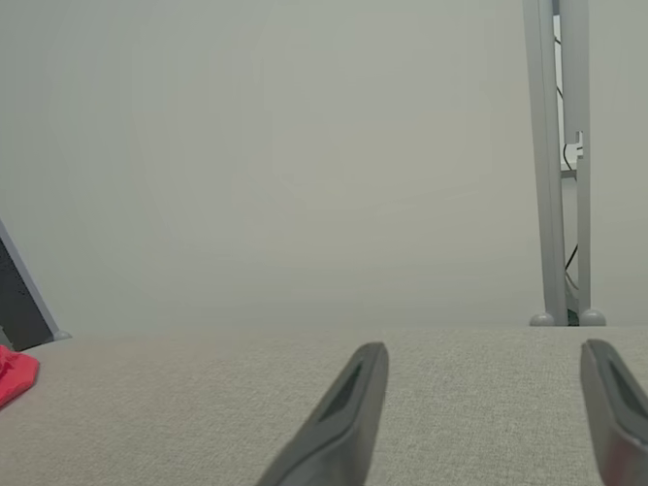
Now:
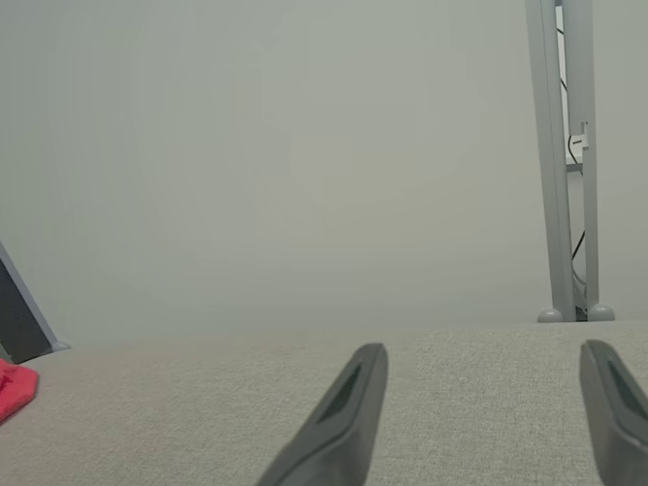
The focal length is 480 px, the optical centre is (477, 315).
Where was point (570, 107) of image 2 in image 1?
[566, 115]
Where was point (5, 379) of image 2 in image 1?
[6, 366]
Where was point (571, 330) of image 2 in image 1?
[557, 334]
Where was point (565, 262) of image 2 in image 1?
[558, 268]
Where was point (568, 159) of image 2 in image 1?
[563, 166]
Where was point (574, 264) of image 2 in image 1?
[569, 270]
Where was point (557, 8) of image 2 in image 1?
[554, 17]
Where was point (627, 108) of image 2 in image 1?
[621, 118]
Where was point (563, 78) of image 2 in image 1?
[559, 86]
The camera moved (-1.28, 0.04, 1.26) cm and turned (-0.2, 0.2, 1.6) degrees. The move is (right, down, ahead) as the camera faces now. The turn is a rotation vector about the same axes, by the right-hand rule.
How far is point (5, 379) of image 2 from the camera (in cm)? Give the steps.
Same point in image 1: (6, 366)
Lens distortion: too large to triangulate
Estimated depth ≈ 45.5 cm
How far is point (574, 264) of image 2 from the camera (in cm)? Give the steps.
Same point in image 1: (569, 270)
Lens distortion: small
Without the rotation = (569, 270) rotated by (0.2, -0.2, -1.6) degrees = (566, 266)
Shift in x = 566 − 574 = -8 px, too small to triangulate
Estimated depth ≈ 69.8 cm
